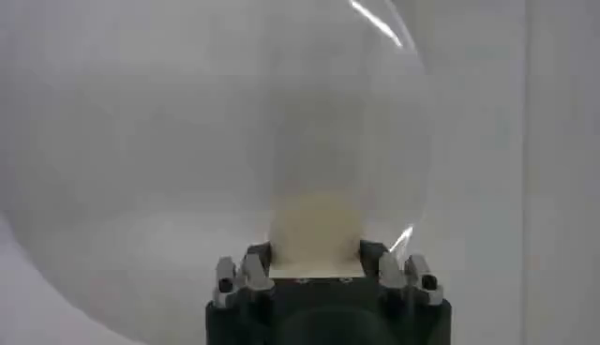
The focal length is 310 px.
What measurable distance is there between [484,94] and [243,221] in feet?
0.826

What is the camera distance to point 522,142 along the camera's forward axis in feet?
0.999

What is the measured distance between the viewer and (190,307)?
0.735 feet

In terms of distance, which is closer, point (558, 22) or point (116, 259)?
point (116, 259)

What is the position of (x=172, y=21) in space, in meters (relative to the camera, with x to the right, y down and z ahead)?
(-0.090, -0.108, 0.209)

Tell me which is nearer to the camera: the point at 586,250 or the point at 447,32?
the point at 447,32

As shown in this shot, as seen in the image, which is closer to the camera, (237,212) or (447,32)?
(237,212)

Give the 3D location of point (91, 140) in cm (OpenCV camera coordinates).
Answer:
(-14.1, -2.5, 20.2)

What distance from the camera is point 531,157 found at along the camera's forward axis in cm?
30.7

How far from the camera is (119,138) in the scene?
20.7cm

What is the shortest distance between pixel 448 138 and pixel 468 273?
13.2 cm

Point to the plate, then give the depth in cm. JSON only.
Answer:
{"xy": [140, 141], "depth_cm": 21.1}

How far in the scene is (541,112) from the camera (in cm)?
30.4

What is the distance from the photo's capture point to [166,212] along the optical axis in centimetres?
21.7

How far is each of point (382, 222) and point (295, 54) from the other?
0.153 metres

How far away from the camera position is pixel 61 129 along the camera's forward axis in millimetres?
196

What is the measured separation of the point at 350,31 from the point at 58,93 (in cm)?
20.6

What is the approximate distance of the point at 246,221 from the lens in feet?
0.759
